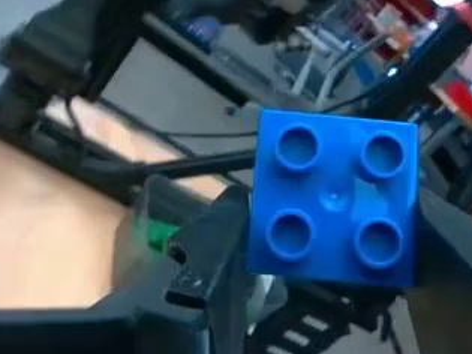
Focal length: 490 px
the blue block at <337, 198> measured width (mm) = 31
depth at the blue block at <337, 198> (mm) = 92
